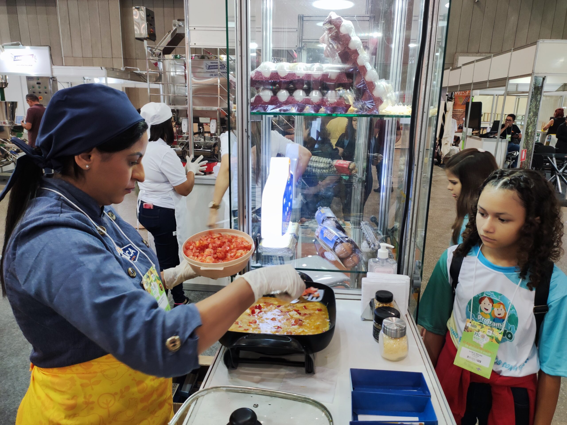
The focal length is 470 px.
Prompt: width of the green badge lanyard at 480,338 (meters)? Answer in JSON.
Response: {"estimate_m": 0.11}

Prompt: width of the black electric skillet at 281,340 (meters)? Answer in JSON.
Response: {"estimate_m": 0.30}

Prompt: Find the distance between the blue plastic tray at 389,382 and the lanyard at 104,231. Answer in meters. Answer in JSON.
Response: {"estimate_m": 0.78}

Prompt: Length of the bowl of diced tomato at 218,252 (longest side) (meters)? Answer in JSON.
Response: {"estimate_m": 0.20}

Prompt: Before I go further, how long is the blue plastic tray at 389,382 (meters)? Answer in JSON.
Response: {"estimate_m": 0.19}

Prompt: The cooked egg with tomato at 283,318 length (meters)? Answer in JSON.
Response: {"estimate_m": 0.27}

Prompt: From the black electric skillet at 281,340, how far is the cooked egg with tomato at 283,318 (meters)? Answer in JSON.
Response: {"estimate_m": 0.16}

